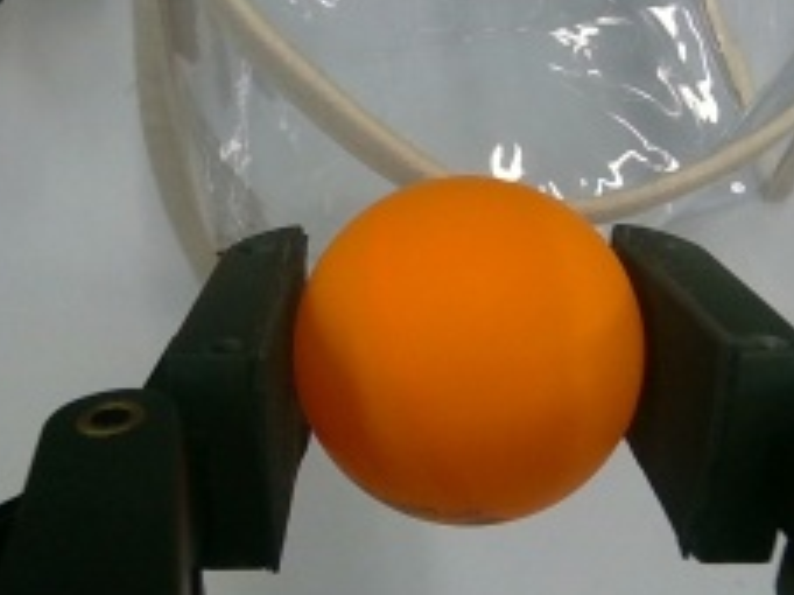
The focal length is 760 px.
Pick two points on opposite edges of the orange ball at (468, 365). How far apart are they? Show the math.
Real size: about 4.3 cm
Edge pixels: (468, 176), (468, 523)
Size in the image = 523 - 176 = 347 px
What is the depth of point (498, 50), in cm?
34.5
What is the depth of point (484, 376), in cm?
8.3
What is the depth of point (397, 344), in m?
0.085
